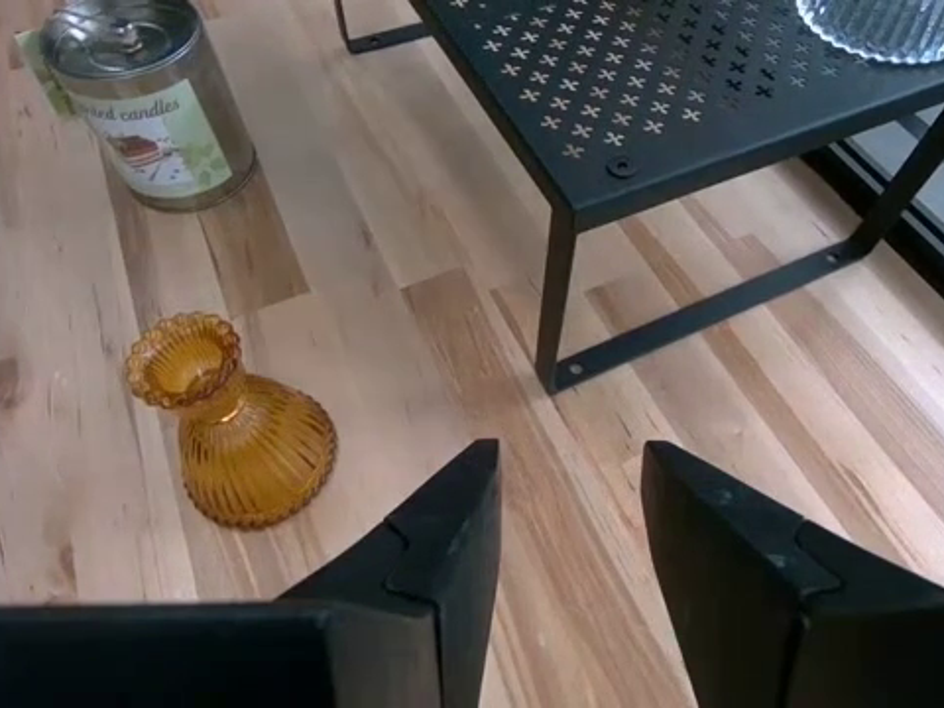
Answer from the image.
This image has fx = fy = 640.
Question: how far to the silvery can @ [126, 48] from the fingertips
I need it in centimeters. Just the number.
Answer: 33.3

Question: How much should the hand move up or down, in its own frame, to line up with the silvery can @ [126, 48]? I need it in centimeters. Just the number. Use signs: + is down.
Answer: -8.8

